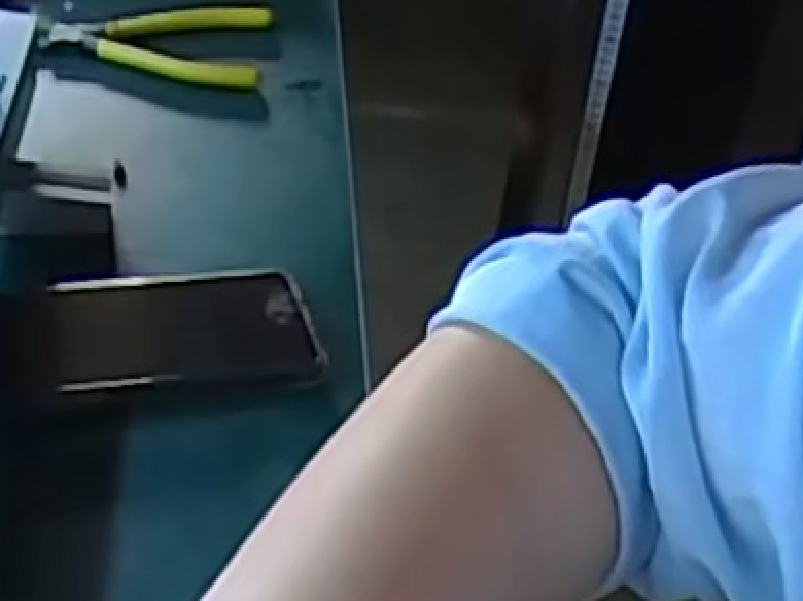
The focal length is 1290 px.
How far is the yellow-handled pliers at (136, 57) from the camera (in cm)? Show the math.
Edge pixels: (44, 28), (270, 28)
Actual size across the view ≈ 13.6 cm
Apparent size = 270 − 44 = 226 px
Depth = focal length × actual size ÷ apparent size = 1290 × 13.6 ÷ 226 = 77.6 cm
